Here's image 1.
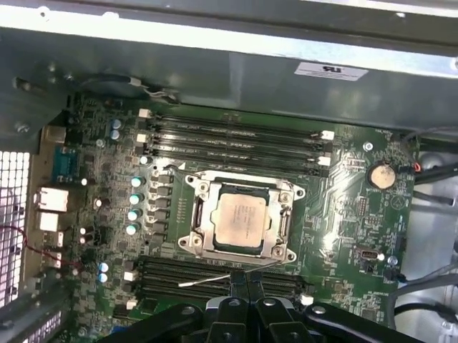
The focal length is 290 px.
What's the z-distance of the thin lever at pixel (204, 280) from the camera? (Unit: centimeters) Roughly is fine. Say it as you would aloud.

twenty-five centimetres

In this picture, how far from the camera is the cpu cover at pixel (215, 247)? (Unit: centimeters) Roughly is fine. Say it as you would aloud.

twenty-four centimetres

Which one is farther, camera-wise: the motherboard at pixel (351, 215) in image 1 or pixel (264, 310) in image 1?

the motherboard at pixel (351, 215) in image 1

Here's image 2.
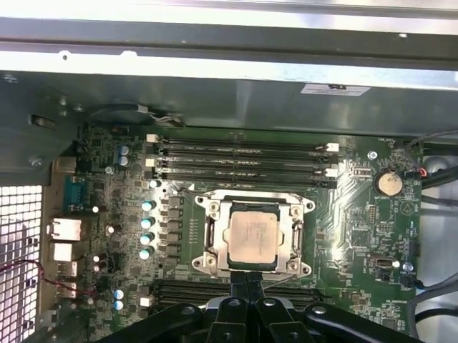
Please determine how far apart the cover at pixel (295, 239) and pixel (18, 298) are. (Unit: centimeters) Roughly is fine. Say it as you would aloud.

twenty-one centimetres

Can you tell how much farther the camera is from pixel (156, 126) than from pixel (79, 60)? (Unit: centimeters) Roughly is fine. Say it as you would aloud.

fifteen centimetres

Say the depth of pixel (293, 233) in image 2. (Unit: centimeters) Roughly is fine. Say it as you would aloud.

twenty-four centimetres

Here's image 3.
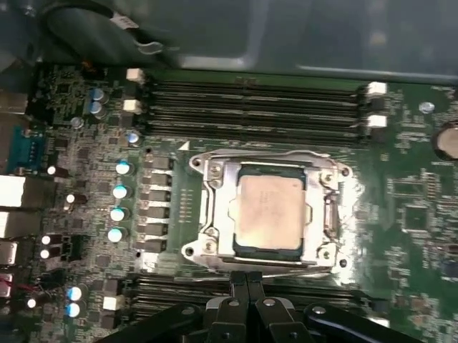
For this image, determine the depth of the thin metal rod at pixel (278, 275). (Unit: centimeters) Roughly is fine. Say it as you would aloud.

seventeen centimetres

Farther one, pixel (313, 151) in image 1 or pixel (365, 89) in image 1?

pixel (313, 151) in image 1

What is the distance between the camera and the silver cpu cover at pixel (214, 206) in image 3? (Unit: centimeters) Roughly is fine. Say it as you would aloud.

seventeen centimetres

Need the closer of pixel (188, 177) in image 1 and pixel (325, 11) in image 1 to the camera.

pixel (325, 11) in image 1

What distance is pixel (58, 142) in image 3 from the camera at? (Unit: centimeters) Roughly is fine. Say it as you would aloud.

nineteen centimetres

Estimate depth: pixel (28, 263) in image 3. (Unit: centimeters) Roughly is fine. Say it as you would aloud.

seventeen centimetres

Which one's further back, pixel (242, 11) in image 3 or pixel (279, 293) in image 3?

pixel (279, 293) in image 3

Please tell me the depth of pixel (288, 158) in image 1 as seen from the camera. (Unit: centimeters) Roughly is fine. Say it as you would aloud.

twenty-four centimetres

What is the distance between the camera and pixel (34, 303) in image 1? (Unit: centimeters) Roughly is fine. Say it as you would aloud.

twenty-three centimetres

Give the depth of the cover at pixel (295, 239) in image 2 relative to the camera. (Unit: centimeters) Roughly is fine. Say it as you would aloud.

twenty-four centimetres

